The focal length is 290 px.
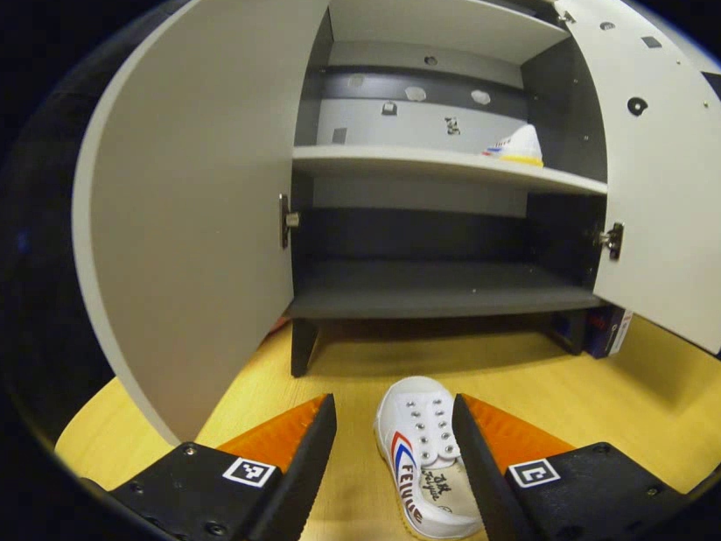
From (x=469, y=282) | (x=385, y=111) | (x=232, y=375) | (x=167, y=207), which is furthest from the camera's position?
(x=385, y=111)

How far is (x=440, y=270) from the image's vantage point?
18.43 inches

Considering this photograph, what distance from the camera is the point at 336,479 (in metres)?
0.198

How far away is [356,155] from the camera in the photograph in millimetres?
289

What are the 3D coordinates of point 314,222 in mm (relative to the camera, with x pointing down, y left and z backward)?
(-110, 95, -557)

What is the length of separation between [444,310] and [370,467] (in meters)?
0.216

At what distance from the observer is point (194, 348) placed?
5.29 inches

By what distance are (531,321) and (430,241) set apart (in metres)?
0.291

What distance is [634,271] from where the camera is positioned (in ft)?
0.782

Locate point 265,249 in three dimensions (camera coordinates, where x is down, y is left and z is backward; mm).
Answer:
(-23, 89, -250)

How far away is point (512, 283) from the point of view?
38.9 cm

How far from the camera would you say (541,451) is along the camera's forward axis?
6.8 cm

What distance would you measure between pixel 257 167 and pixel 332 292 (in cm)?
20.4

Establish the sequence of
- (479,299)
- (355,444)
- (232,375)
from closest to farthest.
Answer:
1. (232,375)
2. (355,444)
3. (479,299)

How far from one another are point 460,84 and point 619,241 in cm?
50.1

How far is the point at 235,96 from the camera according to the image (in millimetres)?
145

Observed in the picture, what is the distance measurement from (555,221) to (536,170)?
0.698ft

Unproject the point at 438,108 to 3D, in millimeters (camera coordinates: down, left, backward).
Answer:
(-404, -157, -496)

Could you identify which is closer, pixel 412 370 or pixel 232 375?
pixel 232 375

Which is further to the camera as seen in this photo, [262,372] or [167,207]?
[262,372]

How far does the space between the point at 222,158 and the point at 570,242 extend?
0.516 metres

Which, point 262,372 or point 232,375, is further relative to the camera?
point 262,372

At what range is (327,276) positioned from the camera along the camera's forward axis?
433 mm
